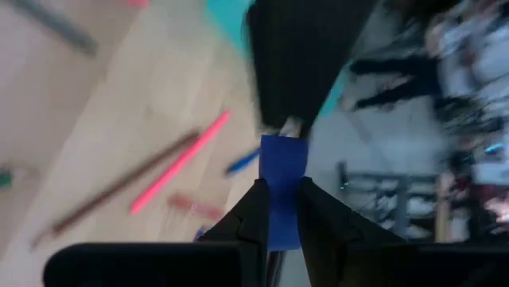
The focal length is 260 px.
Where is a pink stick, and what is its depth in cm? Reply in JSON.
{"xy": [211, 131], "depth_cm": 31.1}
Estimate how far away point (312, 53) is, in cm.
8.4
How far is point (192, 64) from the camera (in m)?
0.299
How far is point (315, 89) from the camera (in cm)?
8.8
